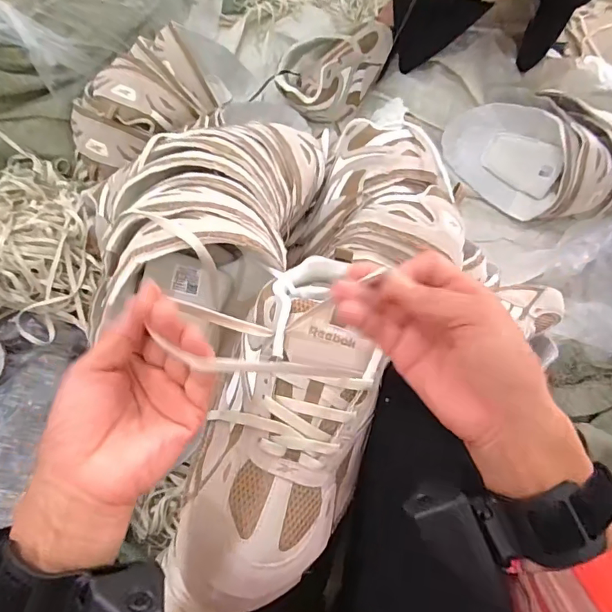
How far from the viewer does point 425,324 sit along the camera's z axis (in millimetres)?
282

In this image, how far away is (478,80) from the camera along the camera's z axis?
0.947 m

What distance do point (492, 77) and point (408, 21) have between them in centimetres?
21.0

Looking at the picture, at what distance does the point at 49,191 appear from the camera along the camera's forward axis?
0.821 m

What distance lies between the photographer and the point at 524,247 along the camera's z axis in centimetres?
88.8

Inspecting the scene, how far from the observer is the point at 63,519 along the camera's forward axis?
0.745ft

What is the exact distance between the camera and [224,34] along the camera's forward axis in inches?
42.96

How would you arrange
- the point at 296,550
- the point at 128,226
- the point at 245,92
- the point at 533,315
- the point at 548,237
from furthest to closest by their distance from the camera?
the point at 245,92
the point at 548,237
the point at 533,315
the point at 128,226
the point at 296,550

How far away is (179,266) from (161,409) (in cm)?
19.5

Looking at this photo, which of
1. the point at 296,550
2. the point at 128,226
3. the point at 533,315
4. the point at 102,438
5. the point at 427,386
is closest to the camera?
the point at 102,438

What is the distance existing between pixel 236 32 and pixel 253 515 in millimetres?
1116

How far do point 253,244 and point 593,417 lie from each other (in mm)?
650

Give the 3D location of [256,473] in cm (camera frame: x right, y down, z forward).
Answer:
(-3.4, 11.4, 31.4)

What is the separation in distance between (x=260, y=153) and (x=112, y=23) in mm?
596

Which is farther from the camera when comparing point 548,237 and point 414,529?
point 548,237

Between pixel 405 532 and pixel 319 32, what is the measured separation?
3.536 ft

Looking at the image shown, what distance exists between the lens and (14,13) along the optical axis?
0.798 metres

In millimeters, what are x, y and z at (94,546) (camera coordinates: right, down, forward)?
(-105, 119, 230)

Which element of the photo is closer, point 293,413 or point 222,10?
point 293,413

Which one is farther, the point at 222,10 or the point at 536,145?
the point at 222,10

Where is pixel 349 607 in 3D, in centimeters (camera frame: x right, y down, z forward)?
(3.6, 24.8, 38.1)

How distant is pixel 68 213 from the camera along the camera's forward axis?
77.1 cm

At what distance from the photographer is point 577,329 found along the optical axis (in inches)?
31.47
